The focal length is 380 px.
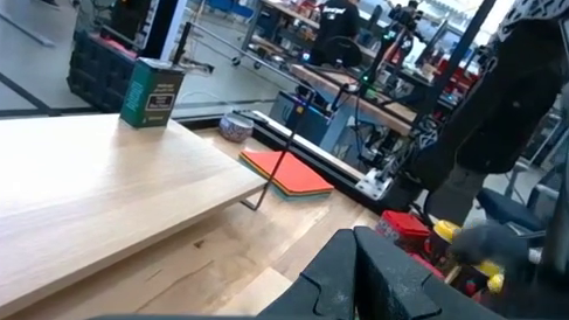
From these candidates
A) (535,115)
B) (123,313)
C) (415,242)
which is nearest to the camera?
(123,313)

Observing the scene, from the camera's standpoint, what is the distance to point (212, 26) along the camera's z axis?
13.694 ft

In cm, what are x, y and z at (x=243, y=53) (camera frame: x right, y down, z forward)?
(-43.3, -115.5, 422.3)

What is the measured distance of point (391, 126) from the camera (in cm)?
215.2

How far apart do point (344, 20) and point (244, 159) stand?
2385 millimetres

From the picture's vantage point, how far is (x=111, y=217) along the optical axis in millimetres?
322

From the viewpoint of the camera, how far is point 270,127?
827 mm

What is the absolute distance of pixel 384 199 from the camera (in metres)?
0.70

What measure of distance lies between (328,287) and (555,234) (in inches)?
10.52

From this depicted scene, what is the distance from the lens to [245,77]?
14.103ft

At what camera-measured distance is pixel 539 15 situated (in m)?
0.45

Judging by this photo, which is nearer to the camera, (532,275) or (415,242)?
(532,275)

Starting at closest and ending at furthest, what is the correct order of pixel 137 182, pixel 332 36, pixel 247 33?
pixel 137 182 → pixel 332 36 → pixel 247 33

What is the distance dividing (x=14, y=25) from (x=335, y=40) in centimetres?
260.6

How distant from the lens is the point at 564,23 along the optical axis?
1.324ft

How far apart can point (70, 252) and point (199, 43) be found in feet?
13.51

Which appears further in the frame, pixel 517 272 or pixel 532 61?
pixel 532 61

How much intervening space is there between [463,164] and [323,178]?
25.8cm

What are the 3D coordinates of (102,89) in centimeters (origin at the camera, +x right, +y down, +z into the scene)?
(-115.9, -44.8, 253.7)

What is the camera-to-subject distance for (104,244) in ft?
0.96

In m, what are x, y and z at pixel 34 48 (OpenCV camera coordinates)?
(-1.862, -0.830, 3.016)

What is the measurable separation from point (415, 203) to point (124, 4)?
11.506 ft

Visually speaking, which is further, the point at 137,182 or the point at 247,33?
the point at 247,33
